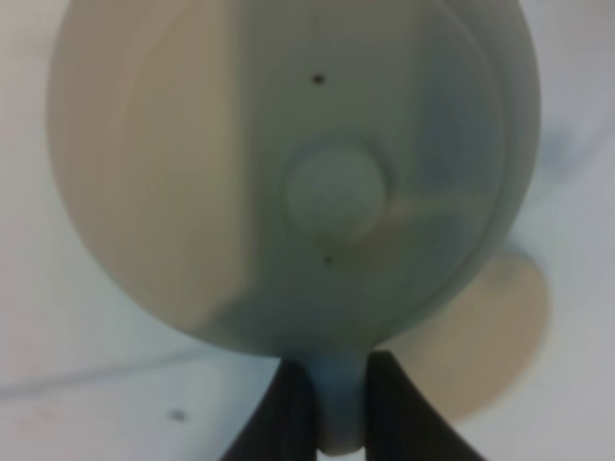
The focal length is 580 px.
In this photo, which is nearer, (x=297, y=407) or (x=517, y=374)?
(x=297, y=407)

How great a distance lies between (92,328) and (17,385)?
1.46 inches

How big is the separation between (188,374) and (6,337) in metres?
0.079

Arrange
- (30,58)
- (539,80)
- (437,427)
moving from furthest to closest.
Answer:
(539,80), (30,58), (437,427)

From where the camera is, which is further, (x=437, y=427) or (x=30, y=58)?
(x=30, y=58)

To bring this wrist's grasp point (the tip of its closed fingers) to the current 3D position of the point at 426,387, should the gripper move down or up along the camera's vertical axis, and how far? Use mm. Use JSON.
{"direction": "down", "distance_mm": 56}

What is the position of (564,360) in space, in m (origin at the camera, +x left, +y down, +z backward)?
(-0.162, 0.082, -0.377)

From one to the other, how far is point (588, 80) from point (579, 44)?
2.0 centimetres

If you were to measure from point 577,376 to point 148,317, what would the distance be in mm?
287

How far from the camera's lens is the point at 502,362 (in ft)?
1.119

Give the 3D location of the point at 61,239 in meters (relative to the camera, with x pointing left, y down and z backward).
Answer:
(0.096, 0.003, -0.228)

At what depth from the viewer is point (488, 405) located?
1.176 feet

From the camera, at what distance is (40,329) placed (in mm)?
237

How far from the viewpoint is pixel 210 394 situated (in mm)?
281

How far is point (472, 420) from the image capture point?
36.5 cm

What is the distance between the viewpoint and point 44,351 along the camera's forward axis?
0.792 feet

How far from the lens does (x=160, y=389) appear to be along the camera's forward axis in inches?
10.60

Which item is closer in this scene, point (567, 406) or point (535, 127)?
point (535, 127)

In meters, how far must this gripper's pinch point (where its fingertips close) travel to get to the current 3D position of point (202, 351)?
0.161

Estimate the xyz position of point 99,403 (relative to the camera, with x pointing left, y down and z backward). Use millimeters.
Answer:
(93, 76, -260)

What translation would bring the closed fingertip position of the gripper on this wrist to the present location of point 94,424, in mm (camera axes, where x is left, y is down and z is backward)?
(98, 56, -143)

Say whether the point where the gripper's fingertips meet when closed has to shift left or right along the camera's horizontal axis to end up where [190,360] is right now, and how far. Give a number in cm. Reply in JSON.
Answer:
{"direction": "left", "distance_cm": 5.7}

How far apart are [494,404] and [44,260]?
0.272m

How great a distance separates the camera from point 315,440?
106 millimetres

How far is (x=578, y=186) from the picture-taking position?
1.063 ft

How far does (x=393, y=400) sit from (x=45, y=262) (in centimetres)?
17.8

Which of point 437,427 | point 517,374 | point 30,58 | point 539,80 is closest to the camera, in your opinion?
point 437,427
